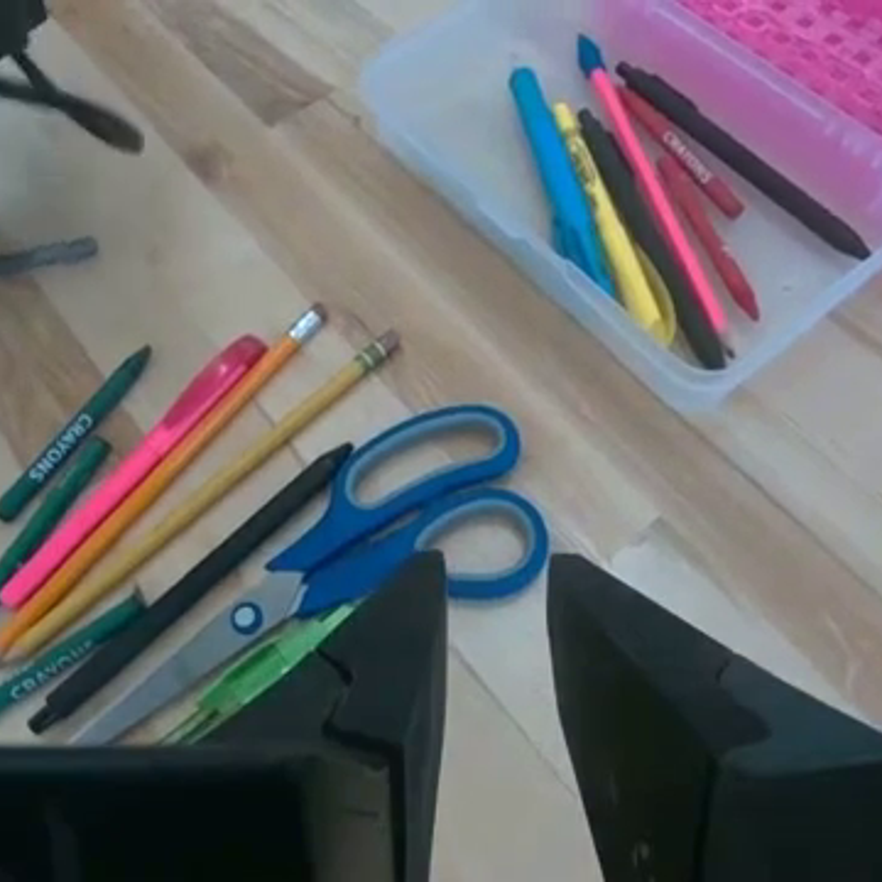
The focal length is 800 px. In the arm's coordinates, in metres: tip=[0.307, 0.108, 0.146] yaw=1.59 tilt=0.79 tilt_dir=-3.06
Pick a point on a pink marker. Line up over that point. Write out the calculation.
Pink marker: pixel (591, 57)
Where the gripper would land: (486, 714)
Offset right in the image ≈ 0.059 m
Offset up in the image ≈ 0.293 m
Image right, in the arm's axes = (cos(yaw), sin(yaw)) = (cos(1.59), sin(1.59)) = (-0.019, 1.000)
Image up, in the arm's axes = (-sin(yaw), cos(yaw)) = (-1.000, -0.019)
Move = offset right × image right + offset up × image up = 0.059 × (-0.019, 1.000) + 0.293 × (-1.000, -0.019) = (-0.294, 0.053) m
New position = tip + move = (0.307, 0.108) + (-0.294, 0.053) = (0.013, 0.161) m
Distance to move = √((-0.294)² + 0.053²) = 0.299 m
Lined up to begin with (within 0.02 m)? 0.299 ≥ 0.02, so no
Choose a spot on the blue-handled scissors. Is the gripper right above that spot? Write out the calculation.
Blue-handled scissors: pixel (329, 572)
Where the gripper would land: (486, 714)
Offset right in the image ≈ -0.053 m
Offset up in the image ≈ 0.048 m
Image right, in the arm's axes = (cos(yaw), sin(yaw)) = (cos(1.59), sin(1.59)) = (-0.019, 1.000)
Image up, in the arm's axes = (-sin(yaw), cos(yaw)) = (-1.000, -0.019)
Move = offset right × image right + offset up × image up = -0.053 × (-0.019, 1.000) + 0.048 × (-1.000, -0.019) = (-0.047, -0.054) m
New position = tip + move = (0.307, 0.108) + (-0.047, -0.054) = (0.260, 0.054) m
Distance to move = √((-0.047)² + (-0.054)²) = 0.072 m
Lined up (within 0.02 m)? 0.072 ≥ 0.02, so no
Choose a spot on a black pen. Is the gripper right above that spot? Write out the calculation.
Black pen: pixel (111, 660)
Where the gripper would land: (486, 714)
Offset right in the image ≈ -0.128 m
Offset up in the image ≈ 0.018 m
Image right, in the arm's axes = (cos(yaw), sin(yaw)) = (cos(1.59), sin(1.59)) = (-0.019, 1.000)
Image up, in the arm's axes = (-sin(yaw), cos(yaw)) = (-1.000, -0.019)
Move = offset right × image right + offset up × image up = -0.128 × (-0.019, 1.000) + 0.018 × (-1.000, -0.019) = (-0.016, -0.128) m
New position = tip + move = (0.307, 0.108) + (-0.016, -0.128) = (0.291, -0.020) m
Distance to move = √((-0.016)² + (-0.128)²) = 0.129 m
Lined up (within 0.02 m)? 0.129 ≥ 0.02, so no
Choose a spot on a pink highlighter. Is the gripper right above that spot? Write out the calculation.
Pink highlighter: pixel (226, 368)
Where the gripper would land: (486, 714)
Offset right in the image ≈ -0.099 m
Offset up in the image ≈ 0.131 m
Image right, in the arm's axes = (cos(yaw), sin(yaw)) = (cos(1.59), sin(1.59)) = (-0.019, 1.000)
Image up, in the arm's axes = (-sin(yaw), cos(yaw)) = (-1.000, -0.019)
Move = offset right × image right + offset up × image up = -0.099 × (-0.019, 1.000) + 0.131 × (-1.000, -0.019) = (-0.129, -0.101) m
New position = tip + move = (0.307, 0.108) + (-0.129, -0.101) = (0.178, 0.007) m
Distance to move = √((-0.129)² + (-0.101)²) = 0.164 m
Lined up (within 0.02 m)? 0.164 ≥ 0.02, so no
